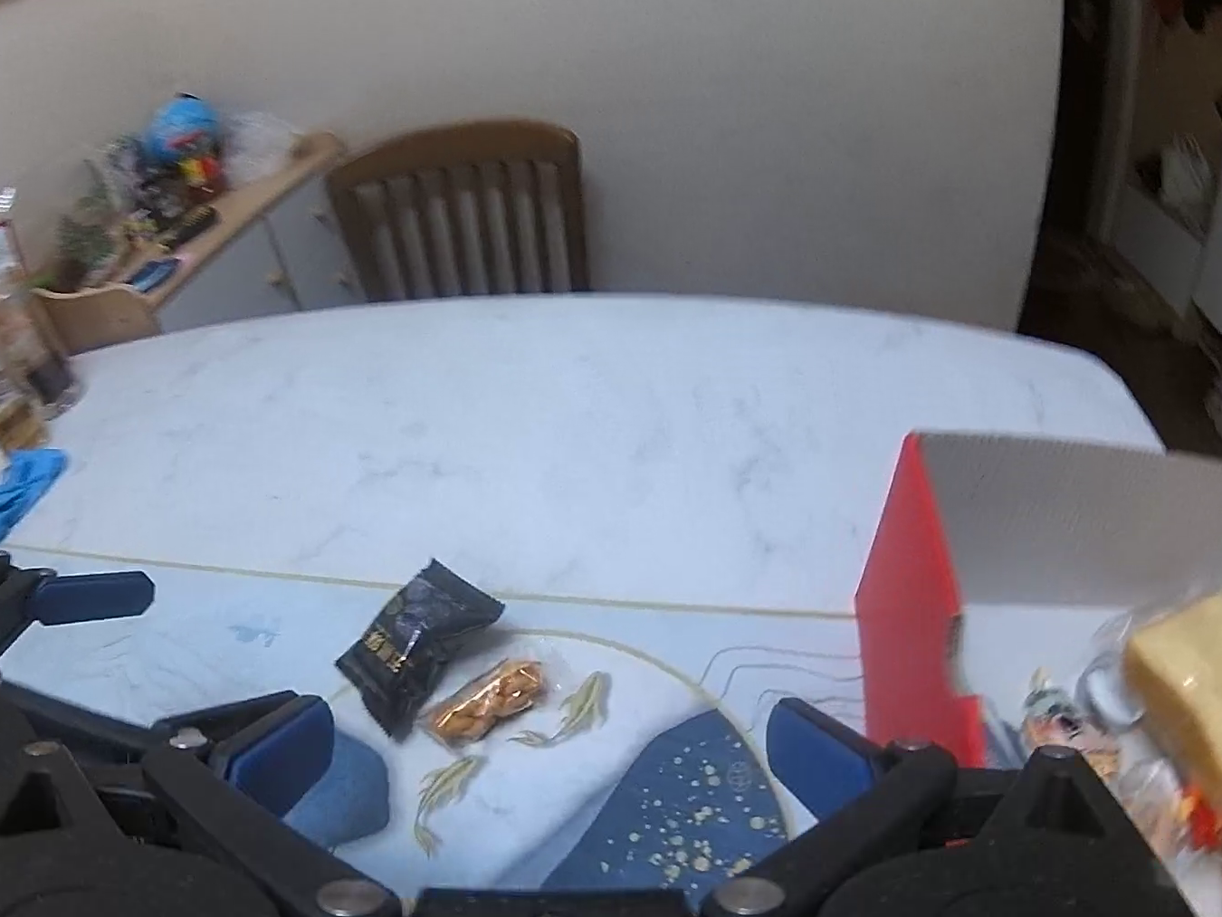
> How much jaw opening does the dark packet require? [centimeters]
That'd be about 4.0cm.
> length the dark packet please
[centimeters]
It comes to about 7.5cm.
